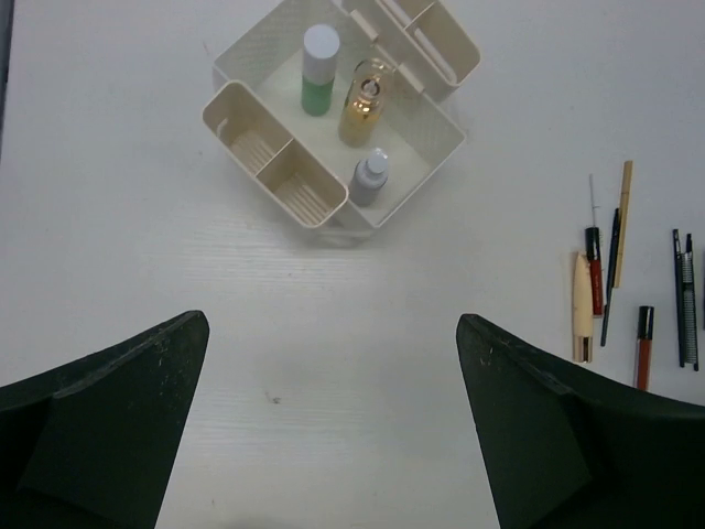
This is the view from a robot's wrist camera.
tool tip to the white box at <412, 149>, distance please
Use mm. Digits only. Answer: 366
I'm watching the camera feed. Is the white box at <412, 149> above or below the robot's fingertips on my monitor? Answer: above
